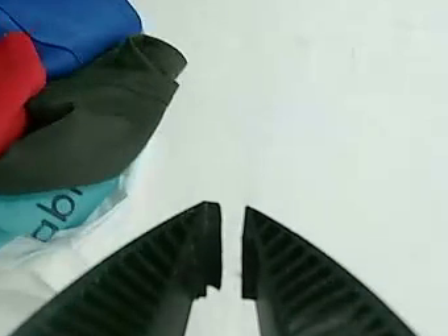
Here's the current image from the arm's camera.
Question: how big is the dark green shirt at (84, 124) lengthwise
Reply in plain English.
Answer: I'd put the dark green shirt at (84, 124) at 11 centimeters.

Question: Let's figure out how wide the dark green shirt at (84, 124) is. Reply in plain English.
Answer: I'd say 6 centimeters.

Question: What's the distance to the dark green shirt at (84, 124) from the camera position? Reply in plain English.
Answer: Maybe 28 centimeters.

